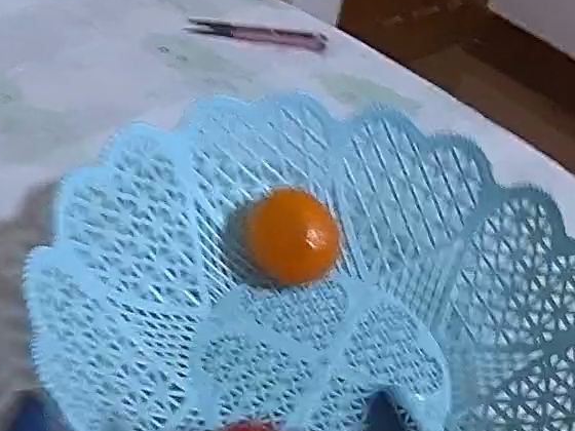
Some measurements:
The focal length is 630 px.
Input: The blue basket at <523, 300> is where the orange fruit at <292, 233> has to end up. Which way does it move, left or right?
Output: right
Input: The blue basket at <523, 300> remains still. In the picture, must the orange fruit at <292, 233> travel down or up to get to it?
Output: down
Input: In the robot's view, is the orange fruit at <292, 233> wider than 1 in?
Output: yes
